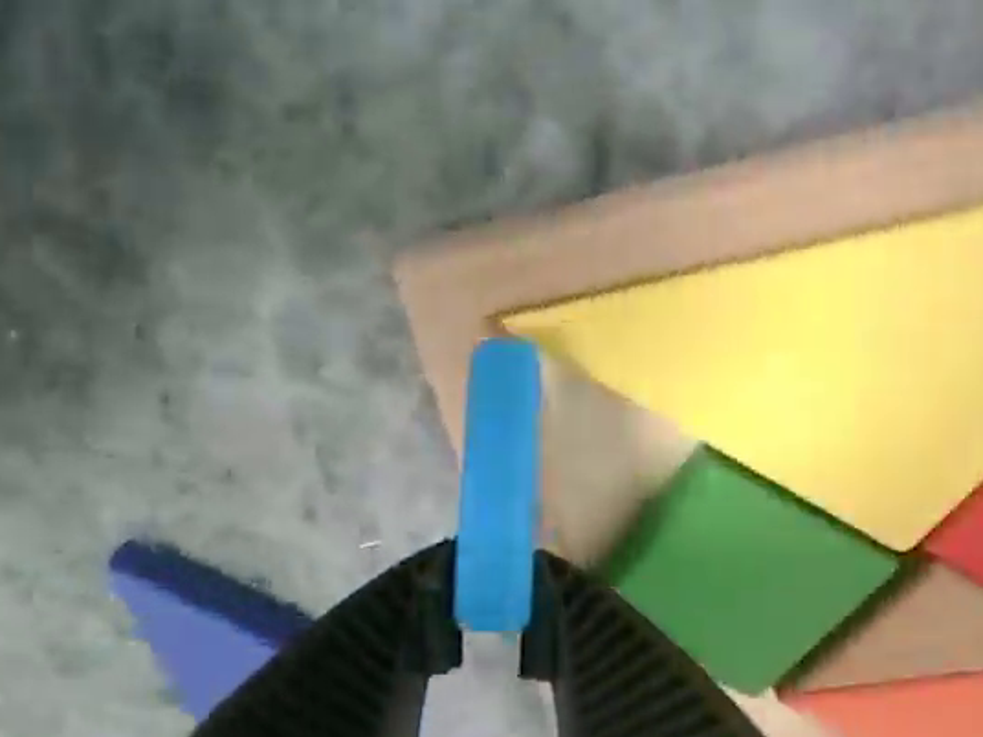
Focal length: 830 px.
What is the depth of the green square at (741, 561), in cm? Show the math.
Real size ≈ 3.6 cm
Opposite edges: (663, 492), (826, 635)
Size in the image = √((826 − 663)² + (635 − 492)²) = 217 px
Depth = focal length × real size / size in the image = 830 × 3.6 / 217 = 13.8 cm
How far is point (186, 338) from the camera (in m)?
0.129
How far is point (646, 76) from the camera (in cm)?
10.8
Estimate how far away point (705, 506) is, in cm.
12.4
